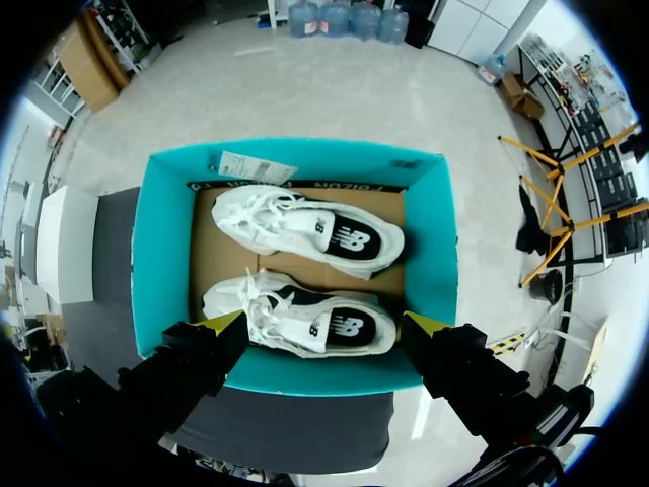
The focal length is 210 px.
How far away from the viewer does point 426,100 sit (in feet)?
4.352

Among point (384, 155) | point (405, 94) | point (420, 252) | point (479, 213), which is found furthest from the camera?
point (405, 94)

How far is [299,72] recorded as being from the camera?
4.297 ft

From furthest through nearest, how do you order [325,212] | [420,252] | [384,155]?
[420,252]
[325,212]
[384,155]

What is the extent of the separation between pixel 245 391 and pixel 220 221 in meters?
0.320

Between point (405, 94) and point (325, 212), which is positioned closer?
point (325, 212)

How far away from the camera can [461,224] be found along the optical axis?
1.197 metres

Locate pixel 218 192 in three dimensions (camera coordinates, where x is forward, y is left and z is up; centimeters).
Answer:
(36.0, 20.1, 8.8)

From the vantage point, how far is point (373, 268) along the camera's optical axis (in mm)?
267

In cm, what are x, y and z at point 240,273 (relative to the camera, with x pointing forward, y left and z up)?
(34.4, 14.6, -5.8)

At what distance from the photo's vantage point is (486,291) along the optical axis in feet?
3.762

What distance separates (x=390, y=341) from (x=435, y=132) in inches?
61.57

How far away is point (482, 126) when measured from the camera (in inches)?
52.37

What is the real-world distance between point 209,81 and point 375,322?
2.112m

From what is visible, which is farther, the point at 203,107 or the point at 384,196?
the point at 203,107

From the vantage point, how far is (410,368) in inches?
9.06

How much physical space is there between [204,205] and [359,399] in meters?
0.473

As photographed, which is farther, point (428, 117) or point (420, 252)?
point (428, 117)

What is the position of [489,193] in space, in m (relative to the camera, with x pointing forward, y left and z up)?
(1.239, -1.214, 0.344)

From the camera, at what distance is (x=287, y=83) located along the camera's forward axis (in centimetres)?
128.8

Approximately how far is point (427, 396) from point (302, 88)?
2.322 meters

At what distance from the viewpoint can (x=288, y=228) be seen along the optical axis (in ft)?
0.886

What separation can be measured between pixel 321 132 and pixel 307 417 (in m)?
1.376
